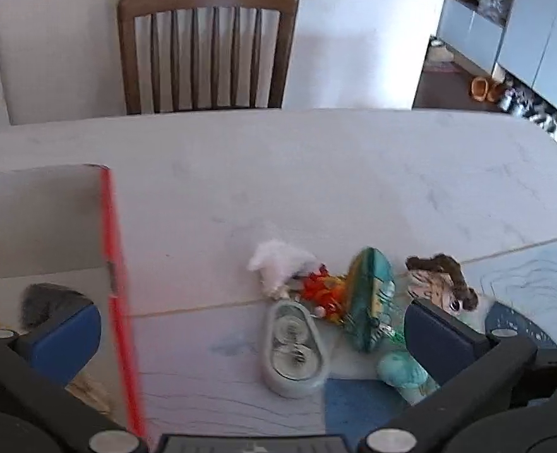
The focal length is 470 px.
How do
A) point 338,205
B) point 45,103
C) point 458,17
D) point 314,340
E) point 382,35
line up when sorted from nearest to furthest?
1. point 314,340
2. point 338,205
3. point 45,103
4. point 382,35
5. point 458,17

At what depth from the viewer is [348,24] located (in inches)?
50.23

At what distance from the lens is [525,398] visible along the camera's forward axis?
85mm

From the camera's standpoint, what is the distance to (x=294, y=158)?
548 mm

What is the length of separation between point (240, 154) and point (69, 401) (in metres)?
0.479

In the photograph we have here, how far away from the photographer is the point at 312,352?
0.346 metres

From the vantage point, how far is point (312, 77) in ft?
4.475

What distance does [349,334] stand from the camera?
366mm

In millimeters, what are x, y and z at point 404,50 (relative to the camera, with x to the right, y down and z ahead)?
(407, -551, 1397)

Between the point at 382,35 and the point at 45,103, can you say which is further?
the point at 382,35

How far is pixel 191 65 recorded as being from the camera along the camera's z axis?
114.7 centimetres

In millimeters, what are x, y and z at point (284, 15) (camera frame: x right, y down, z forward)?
(19, -517, 1085)

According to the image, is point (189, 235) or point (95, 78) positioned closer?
point (189, 235)

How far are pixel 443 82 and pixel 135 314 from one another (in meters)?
2.684

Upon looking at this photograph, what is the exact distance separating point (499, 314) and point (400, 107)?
4.134ft

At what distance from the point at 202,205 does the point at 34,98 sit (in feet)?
3.029

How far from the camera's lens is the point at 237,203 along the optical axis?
0.478 meters

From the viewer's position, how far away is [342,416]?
1.060ft

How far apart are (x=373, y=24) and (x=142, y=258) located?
116.5 centimetres

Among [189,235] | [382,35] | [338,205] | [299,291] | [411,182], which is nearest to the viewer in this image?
[299,291]

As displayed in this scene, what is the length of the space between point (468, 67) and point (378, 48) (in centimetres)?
174.0

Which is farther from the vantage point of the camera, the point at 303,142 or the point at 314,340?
the point at 303,142

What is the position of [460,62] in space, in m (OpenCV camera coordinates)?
(1.211, -1.052, 2.819)
